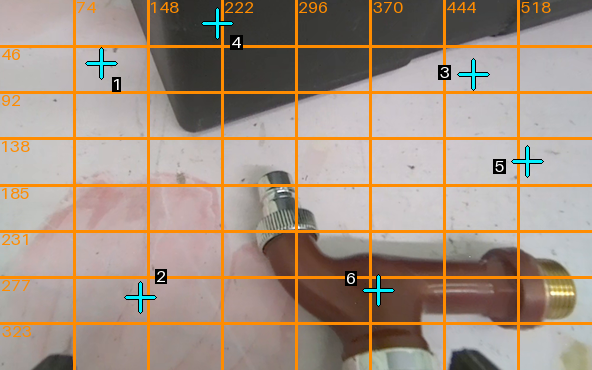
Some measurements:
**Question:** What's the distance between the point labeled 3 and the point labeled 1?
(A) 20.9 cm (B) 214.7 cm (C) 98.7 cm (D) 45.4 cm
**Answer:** A

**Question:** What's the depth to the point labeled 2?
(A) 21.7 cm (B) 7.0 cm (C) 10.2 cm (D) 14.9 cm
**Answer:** D

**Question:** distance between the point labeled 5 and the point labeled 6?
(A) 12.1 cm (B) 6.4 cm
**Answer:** A

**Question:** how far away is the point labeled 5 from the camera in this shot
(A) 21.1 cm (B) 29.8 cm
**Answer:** A

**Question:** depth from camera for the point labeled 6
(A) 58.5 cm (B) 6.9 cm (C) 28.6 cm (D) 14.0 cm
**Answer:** D

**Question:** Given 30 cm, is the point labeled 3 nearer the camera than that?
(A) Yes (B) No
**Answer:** A

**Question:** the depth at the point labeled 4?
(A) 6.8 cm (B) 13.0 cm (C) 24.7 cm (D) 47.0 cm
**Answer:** B

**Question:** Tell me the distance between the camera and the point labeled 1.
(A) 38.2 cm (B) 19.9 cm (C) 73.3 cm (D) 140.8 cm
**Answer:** B

